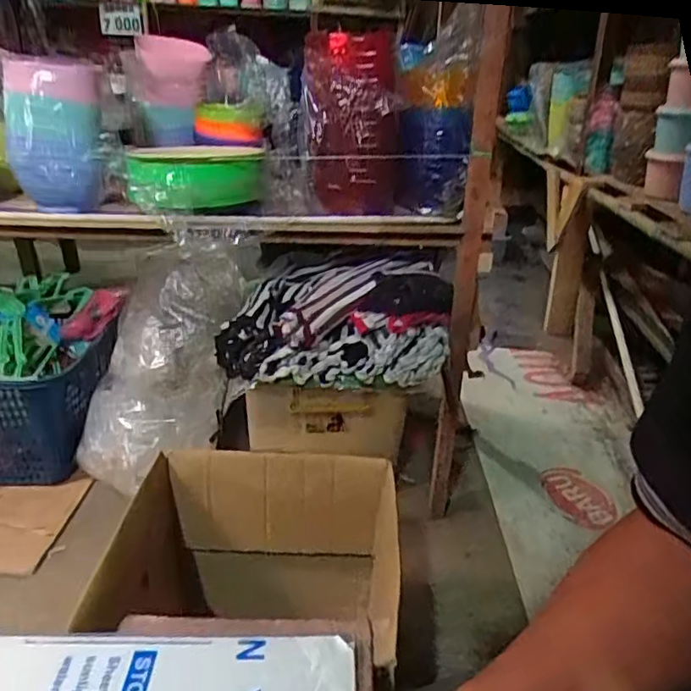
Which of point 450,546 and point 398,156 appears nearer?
point 398,156

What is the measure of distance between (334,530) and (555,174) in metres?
1.74

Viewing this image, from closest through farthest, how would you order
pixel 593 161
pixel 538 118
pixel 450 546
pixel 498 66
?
pixel 498 66, pixel 450 546, pixel 593 161, pixel 538 118

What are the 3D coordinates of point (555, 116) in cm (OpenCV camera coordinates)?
(79.7, -86.8, 229.1)

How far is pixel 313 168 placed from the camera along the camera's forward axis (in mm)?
1048

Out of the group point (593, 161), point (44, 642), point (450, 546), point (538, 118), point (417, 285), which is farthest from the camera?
point (538, 118)

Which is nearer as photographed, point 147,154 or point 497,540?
point 147,154

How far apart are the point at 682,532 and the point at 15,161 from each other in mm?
1068

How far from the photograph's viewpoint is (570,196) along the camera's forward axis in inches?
78.09

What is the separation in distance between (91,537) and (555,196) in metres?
1.86

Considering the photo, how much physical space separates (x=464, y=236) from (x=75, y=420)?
96.5 cm

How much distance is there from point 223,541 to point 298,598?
0.517ft

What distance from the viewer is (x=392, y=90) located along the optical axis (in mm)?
1013

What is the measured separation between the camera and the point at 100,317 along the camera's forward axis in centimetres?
147.9

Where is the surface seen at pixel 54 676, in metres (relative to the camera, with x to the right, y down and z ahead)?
(-0.234, 0.266, 0.487)

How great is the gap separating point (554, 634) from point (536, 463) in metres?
1.27

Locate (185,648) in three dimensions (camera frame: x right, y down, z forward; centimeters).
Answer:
(-13.6, 25.8, 51.5)

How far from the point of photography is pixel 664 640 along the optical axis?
0.34 meters

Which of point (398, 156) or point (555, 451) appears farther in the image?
point (555, 451)

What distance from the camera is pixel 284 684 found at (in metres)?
0.49

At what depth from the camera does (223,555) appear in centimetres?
96.0

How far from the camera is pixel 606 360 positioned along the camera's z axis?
1.95 metres

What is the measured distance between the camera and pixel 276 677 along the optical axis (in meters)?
0.49
